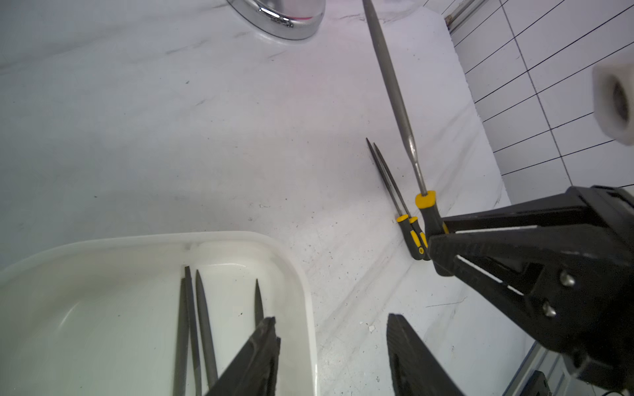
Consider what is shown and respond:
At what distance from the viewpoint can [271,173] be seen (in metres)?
0.24

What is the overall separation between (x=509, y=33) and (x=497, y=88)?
0.11 m

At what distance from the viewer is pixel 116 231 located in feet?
0.55

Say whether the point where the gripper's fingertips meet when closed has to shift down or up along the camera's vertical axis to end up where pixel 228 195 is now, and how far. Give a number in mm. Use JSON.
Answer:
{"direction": "up", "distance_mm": 54}

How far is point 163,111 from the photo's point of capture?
203 millimetres

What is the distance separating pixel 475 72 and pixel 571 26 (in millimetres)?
166

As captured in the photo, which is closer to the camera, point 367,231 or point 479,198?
point 367,231

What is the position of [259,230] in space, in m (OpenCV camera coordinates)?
(-0.067, 0.029, 0.221)

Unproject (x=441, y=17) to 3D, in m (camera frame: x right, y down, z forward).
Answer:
(0.298, -0.440, 0.575)

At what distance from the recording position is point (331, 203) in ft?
0.89

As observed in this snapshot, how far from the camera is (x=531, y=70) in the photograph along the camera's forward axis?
1.582ft

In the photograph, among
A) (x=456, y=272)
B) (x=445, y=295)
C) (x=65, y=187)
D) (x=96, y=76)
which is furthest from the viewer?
(x=445, y=295)

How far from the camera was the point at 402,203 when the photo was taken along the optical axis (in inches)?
13.12

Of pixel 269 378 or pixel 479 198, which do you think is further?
pixel 479 198

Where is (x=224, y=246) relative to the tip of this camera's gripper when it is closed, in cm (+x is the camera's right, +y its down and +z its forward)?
(-9.2, -1.0, 10.5)

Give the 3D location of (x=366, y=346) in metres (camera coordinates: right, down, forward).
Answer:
(0.045, 0.157, 0.251)

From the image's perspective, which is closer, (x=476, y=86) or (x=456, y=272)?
(x=456, y=272)

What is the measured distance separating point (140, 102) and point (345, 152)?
0.720 ft

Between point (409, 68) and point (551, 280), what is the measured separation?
17.13 inches

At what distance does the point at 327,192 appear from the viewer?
27.3 centimetres

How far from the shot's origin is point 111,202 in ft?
0.56

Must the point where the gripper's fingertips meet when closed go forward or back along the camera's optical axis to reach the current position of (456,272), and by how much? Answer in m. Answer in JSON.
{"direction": "forward", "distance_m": 0.043}

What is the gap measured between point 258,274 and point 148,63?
0.21 meters

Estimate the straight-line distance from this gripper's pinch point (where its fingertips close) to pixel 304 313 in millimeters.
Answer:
78

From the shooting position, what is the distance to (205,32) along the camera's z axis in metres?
0.24

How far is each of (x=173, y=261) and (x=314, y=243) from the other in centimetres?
13.1

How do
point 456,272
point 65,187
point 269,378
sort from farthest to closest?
point 65,187, point 456,272, point 269,378
